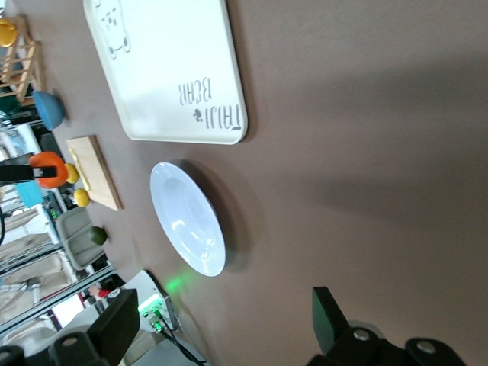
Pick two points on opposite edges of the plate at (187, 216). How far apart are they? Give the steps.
Actual span ≈ 21.2 cm
Opposite edges: (160, 162), (216, 274)
Span in the image = sqrt((216 - 160)^2 + (274 - 162)^2) = 125 px
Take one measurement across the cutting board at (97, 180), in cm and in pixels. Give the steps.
Actual span ≈ 24.0 cm
Opposite edges: (80, 138), (109, 208)
Span in the image = sqrt((109 - 80)^2 + (208 - 138)^2) = 76 px
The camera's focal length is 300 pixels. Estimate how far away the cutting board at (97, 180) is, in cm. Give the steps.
Distance from the camera = focal length * actual span / span in the image = 300 * 24.0 / 76 = 94.7 cm
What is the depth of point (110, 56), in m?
0.556
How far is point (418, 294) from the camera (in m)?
0.273
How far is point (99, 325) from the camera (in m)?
0.115
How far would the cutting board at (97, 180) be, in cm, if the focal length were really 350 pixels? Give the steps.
Distance from the camera = focal length * actual span / span in the image = 350 * 24.0 / 76 = 110.5 cm
